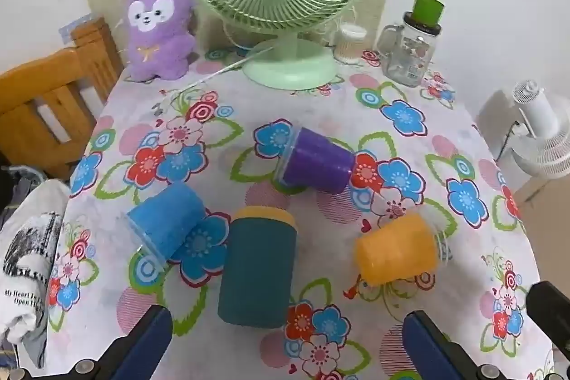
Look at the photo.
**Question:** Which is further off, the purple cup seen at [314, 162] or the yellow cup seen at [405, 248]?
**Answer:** The purple cup.

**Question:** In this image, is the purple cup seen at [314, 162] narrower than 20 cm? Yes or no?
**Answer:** Yes.

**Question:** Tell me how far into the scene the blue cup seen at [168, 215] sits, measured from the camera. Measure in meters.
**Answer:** 0.261 m.

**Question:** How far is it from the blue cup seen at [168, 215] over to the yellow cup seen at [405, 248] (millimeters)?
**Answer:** 236 mm.

